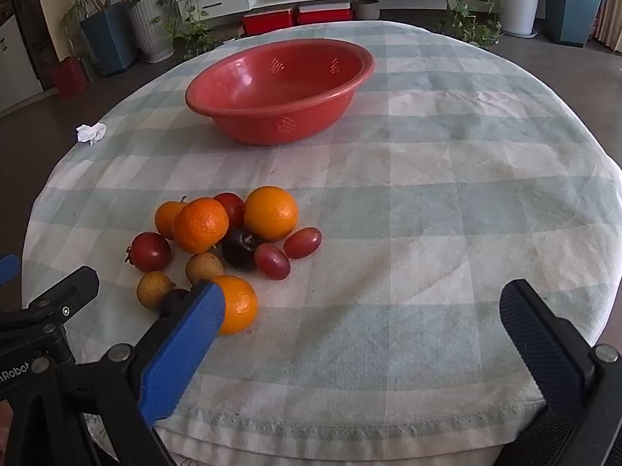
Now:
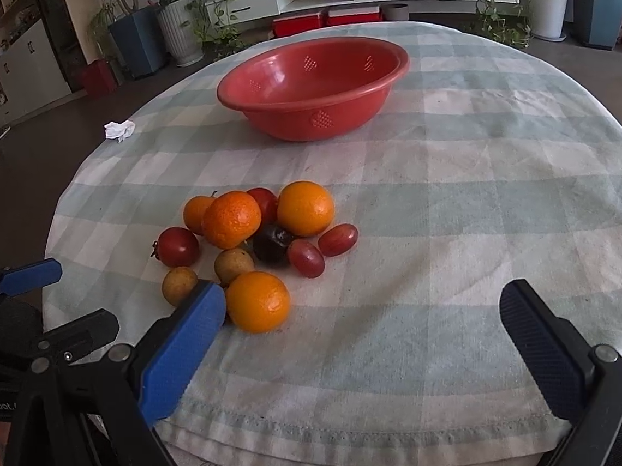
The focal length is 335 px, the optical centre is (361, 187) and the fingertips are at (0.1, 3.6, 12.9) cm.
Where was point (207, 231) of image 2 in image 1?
[178, 236]
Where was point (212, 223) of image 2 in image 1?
[182, 230]
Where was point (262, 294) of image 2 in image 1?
[231, 297]
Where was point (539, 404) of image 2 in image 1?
[498, 398]
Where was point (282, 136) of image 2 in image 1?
[248, 140]
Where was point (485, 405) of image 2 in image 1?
[445, 399]
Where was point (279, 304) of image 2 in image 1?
[247, 306]
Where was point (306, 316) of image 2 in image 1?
[273, 317]
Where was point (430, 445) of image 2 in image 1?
[393, 437]
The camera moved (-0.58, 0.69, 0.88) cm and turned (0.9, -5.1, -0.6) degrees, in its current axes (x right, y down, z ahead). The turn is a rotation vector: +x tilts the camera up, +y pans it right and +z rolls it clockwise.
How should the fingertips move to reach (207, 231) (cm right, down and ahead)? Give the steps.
In image 1: (178, 236)
Lens distortion: too large to triangulate
Estimated depth ~ 18.9 cm
Right of the camera ~ -9.4 cm
Down from the camera ~ 2.7 cm
Offset = (right, down, depth) - fingertips = (-9.4, 2.7, 18.9) - (0.1, 3.6, 12.9) = (-9.5, -0.9, 6.0) cm
Between the fingers? no
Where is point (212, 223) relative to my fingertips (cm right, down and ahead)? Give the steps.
In image 1: (182, 230)
Lens distortion: too large to triangulate
Estimated depth ~ 18.6 cm
Right of the camera ~ -8.9 cm
Down from the camera ~ 2.2 cm
Offset = (right, down, depth) - fingertips = (-8.9, 2.2, 18.6) - (0.1, 3.6, 12.9) = (-9.0, -1.4, 5.7) cm
Between the fingers? no
